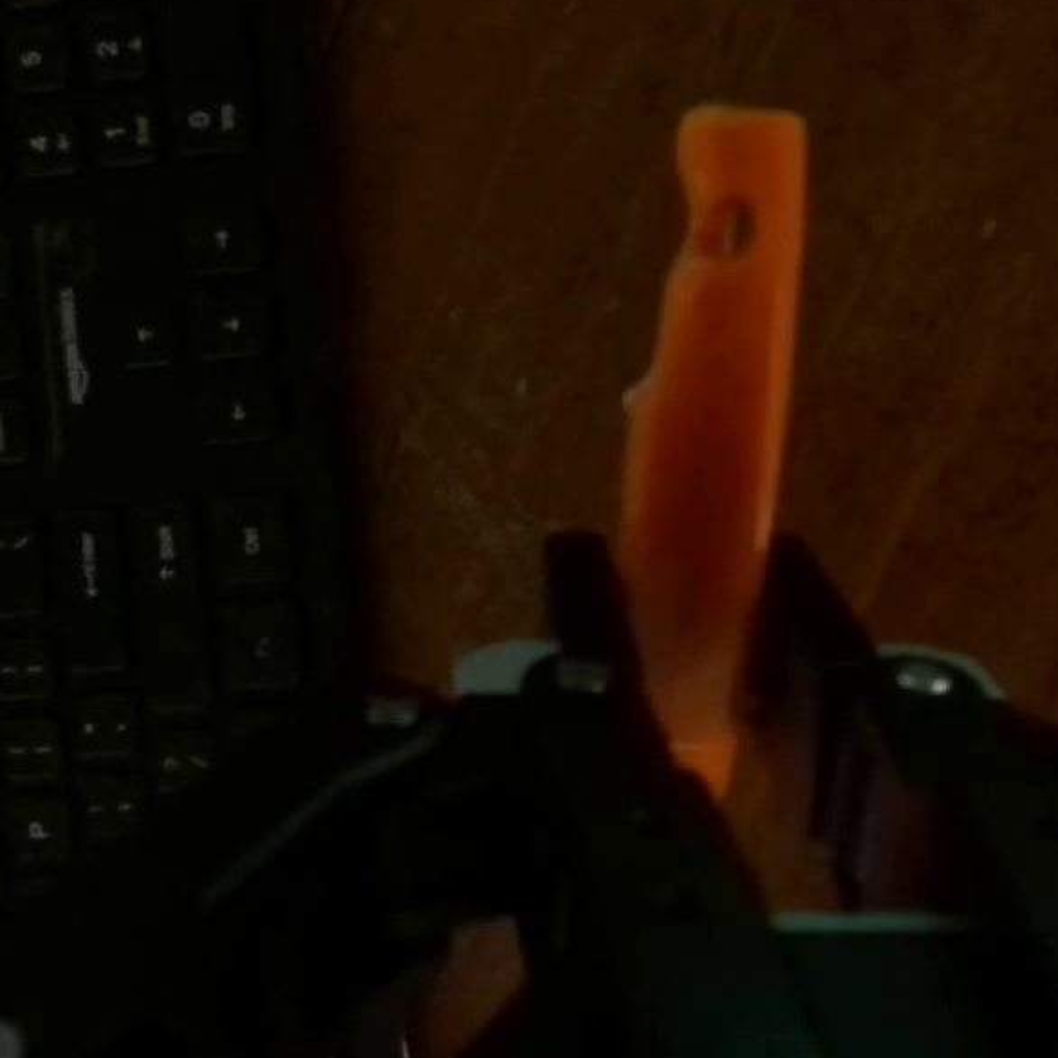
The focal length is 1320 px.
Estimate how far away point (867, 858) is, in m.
0.12
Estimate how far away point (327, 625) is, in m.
0.30
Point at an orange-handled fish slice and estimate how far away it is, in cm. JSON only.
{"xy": [712, 394], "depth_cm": 15.3}
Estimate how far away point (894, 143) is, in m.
0.28
